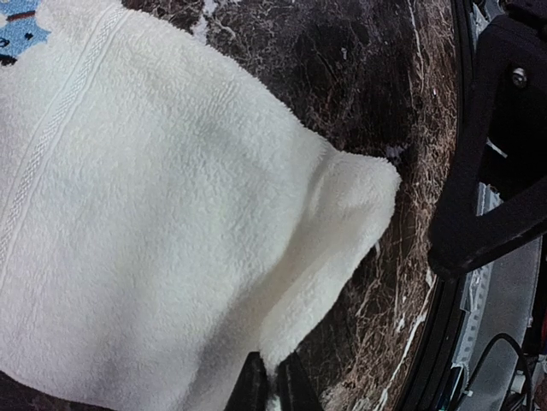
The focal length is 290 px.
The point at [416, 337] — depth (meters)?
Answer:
0.176
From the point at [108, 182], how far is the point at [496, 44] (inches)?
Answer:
5.3
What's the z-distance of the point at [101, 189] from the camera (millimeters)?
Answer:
77
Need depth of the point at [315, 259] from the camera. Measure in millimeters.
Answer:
105
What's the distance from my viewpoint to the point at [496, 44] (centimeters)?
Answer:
6.8
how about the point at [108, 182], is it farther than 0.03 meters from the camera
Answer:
yes
